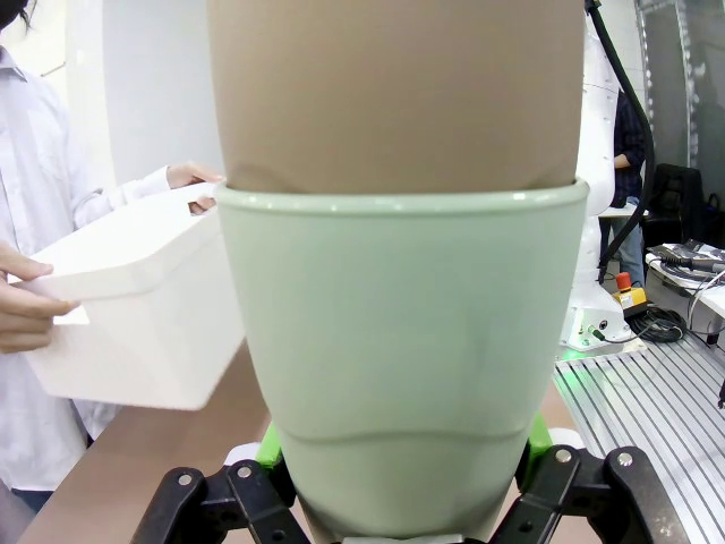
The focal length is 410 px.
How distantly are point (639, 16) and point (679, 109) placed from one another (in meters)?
1.083

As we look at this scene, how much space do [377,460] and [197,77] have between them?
301.2 cm

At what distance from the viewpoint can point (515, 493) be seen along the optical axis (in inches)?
13.21

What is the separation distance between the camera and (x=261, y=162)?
0.060 m

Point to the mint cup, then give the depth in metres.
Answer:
(401, 363), 0.065 metres

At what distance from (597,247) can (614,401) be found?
12.29 inches

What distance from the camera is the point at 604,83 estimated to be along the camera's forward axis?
25.26 inches

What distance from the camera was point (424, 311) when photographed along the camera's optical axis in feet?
0.200

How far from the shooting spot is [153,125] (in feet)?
6.444

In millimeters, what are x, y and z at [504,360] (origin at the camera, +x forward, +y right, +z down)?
(67, 24, 14)

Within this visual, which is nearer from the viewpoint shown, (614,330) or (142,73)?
(614,330)

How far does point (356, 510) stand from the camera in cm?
8.4

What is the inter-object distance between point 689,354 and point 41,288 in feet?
3.566

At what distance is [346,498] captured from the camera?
0.083 metres

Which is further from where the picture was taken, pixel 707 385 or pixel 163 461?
pixel 707 385

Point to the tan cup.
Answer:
(397, 92)

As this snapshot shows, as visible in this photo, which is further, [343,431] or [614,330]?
[614,330]

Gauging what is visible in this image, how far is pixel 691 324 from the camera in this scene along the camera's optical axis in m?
0.771

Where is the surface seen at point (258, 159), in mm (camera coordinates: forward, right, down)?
(60, -16, -18)
